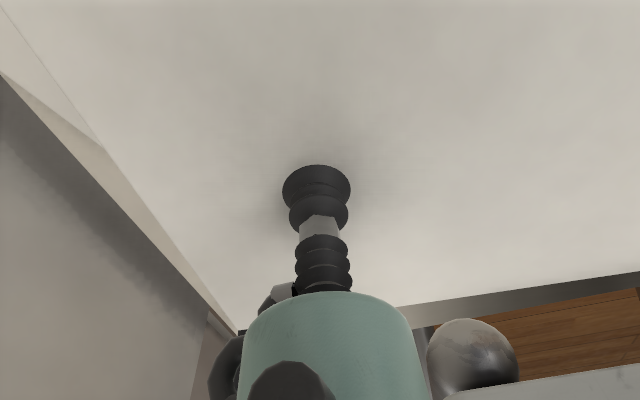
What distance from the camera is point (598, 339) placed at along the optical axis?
7.329 ft

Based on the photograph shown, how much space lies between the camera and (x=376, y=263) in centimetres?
15.4

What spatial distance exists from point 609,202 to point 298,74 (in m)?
0.131

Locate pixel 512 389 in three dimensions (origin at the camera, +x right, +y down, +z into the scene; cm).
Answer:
(9.1, 9.0, 16.4)

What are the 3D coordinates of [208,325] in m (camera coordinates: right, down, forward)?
(-0.538, 0.606, 1.665)

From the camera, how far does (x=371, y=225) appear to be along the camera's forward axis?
13.8 centimetres

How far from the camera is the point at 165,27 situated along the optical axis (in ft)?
0.286

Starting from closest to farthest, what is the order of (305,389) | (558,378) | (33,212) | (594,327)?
(305,389) → (558,378) → (33,212) → (594,327)

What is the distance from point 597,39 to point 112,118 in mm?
139

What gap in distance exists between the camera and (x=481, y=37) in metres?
0.092

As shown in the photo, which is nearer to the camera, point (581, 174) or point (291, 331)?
point (291, 331)

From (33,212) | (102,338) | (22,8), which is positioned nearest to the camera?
(22,8)

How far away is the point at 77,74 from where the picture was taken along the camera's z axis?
0.094 m

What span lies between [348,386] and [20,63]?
0.285 metres

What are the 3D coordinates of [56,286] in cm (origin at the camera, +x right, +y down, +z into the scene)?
(-22.5, 7.4, 29.4)

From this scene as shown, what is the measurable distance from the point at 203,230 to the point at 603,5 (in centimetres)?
14.2

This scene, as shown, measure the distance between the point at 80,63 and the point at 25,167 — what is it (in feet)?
0.902

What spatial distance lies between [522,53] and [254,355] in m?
0.103

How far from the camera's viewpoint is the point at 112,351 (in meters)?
0.334

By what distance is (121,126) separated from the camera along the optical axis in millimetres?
105

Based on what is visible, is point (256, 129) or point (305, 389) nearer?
point (305, 389)

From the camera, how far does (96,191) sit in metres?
0.364

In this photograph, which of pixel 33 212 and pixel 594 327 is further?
pixel 594 327
